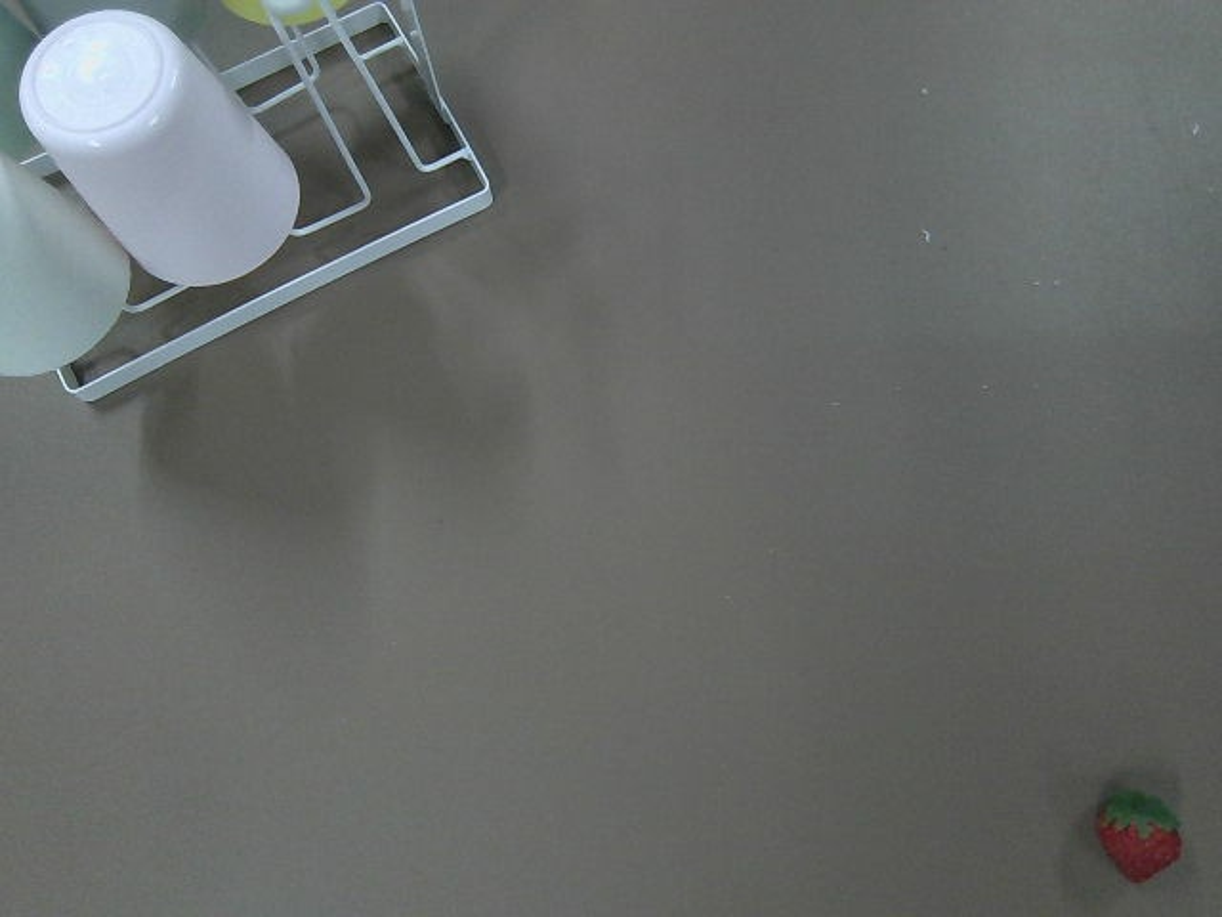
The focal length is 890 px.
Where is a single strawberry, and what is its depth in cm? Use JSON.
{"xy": [1140, 835], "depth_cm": 36.6}
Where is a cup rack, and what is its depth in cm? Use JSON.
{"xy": [291, 289], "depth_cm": 43.7}
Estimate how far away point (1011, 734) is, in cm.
39.6
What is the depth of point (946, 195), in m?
0.463
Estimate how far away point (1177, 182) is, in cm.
46.6
